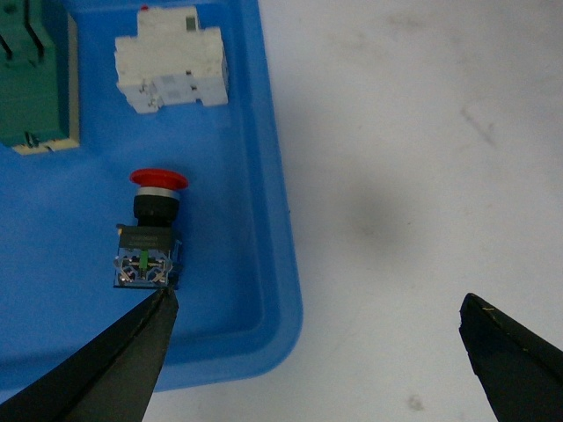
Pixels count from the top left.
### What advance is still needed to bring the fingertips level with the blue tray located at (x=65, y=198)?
around 14.8 cm

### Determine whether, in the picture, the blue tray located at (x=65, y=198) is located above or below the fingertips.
above

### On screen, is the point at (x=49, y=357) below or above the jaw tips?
below

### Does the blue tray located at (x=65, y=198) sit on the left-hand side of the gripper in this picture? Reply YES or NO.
YES

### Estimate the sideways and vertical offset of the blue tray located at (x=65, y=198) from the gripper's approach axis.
left 16.5 cm, then down 4.6 cm

